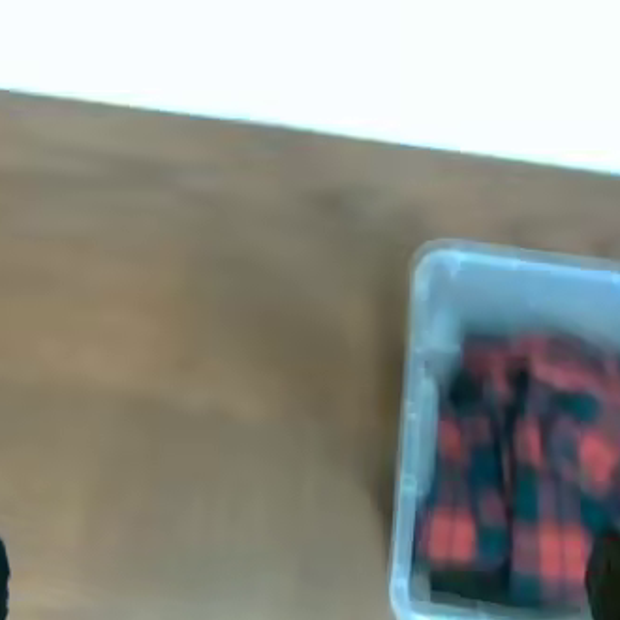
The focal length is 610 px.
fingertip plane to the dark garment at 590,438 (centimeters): 29
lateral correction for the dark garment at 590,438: right
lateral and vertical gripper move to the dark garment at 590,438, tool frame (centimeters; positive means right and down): (22, 19)
